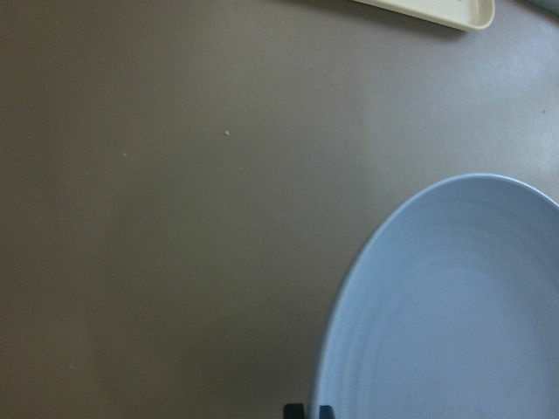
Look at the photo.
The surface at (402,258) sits 19.7 centimeters from the camera.
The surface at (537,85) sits 41.2 centimeters from the camera.
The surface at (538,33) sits 42.6 centimeters from the camera.
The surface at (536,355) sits 22.2 centimeters from the camera.
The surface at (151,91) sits 24.4 centimeters from the camera.
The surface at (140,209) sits 23.2 centimeters from the camera.
